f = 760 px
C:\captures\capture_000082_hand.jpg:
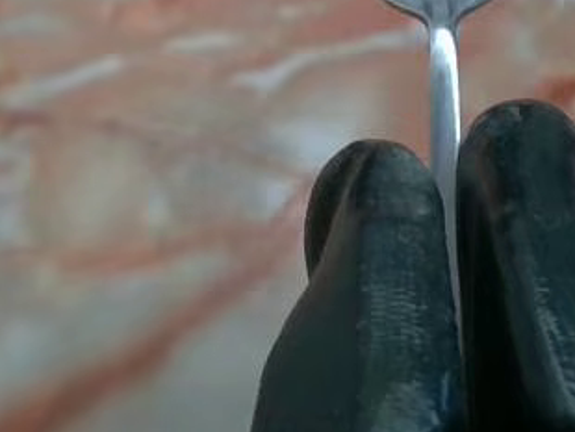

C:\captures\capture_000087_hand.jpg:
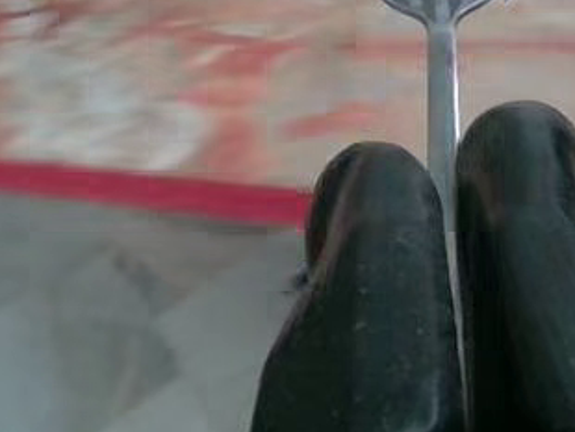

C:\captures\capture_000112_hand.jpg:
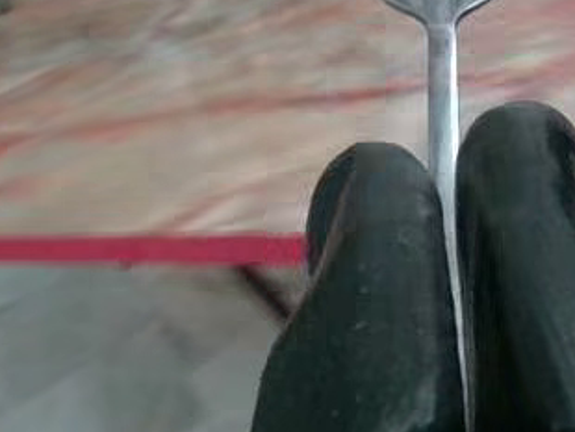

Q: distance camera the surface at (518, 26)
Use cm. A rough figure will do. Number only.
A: 48
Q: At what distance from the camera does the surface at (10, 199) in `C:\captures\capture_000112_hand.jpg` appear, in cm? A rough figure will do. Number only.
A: 47
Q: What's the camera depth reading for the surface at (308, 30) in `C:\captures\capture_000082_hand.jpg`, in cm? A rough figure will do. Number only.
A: 25
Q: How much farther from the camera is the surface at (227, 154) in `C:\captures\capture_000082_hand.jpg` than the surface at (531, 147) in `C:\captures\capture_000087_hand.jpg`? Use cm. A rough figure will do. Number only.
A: 12
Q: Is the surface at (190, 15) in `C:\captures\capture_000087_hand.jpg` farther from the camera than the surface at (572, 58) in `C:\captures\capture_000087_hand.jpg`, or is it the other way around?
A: surface at (190, 15) in `C:\captures\capture_000087_hand.jpg`
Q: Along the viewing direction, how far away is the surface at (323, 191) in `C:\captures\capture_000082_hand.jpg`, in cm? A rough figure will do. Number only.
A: 10
